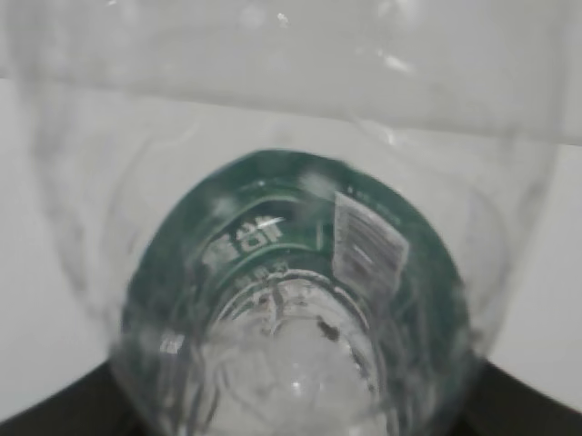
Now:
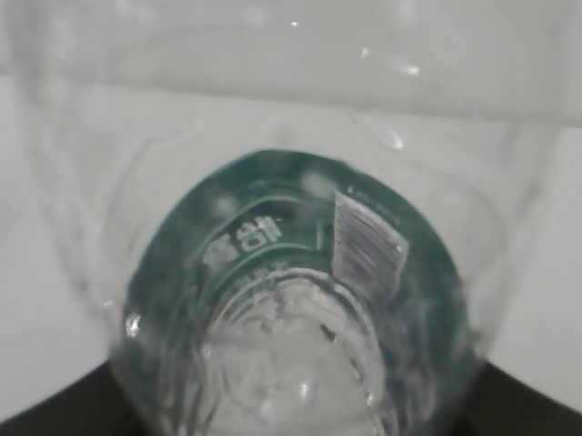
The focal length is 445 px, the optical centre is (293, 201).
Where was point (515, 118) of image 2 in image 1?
[455, 130]
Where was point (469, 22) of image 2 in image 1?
[415, 45]
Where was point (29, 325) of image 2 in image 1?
[15, 320]
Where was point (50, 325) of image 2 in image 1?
[35, 320]
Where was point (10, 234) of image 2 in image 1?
out of view
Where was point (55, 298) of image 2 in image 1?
[39, 295]
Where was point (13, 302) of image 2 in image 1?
out of view
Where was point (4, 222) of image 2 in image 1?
out of view
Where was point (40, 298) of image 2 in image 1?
[24, 295]
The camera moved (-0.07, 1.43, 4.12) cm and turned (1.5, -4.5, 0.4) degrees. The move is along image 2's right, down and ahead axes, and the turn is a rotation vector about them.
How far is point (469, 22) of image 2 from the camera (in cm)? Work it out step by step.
Match in image 1: (415, 45)
Lens distortion: small
With the camera's turn undone = (415, 45) rotated by (-1.5, 4.5, -0.4) degrees = (451, 53)
Parallax in y = 53 - 22 = 31 px
Pixels from centre = 53 - 201 = -148 px
Depth = (focal length * move down - pixels from centre * move ahead) / parallax = (445 * 1.43 - (-148) * 4.12) / 31 = (636.35 - (-609.76)) / 31 = 1246.11 / 31 = 40.2 cm
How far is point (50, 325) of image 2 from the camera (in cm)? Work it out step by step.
Match in image 1: (35, 320)
Lens distortion: small
With the camera's turn undone = (35, 320) rotated by (-1.5, 4.5, -0.4) degrees = (79, 329)
Parallax in x = 79 - 50 = 29 px
Pixels from centre = 79 - 293 = -214 px
Depth = (focal length * move right - pixels from centre * move ahead) / parallax = (445 * (-0.07) - (-214) * 4.12) / 29 = (-31.15 - (-881.68)) / 29 = 850.53 / 29 = 29.3 cm
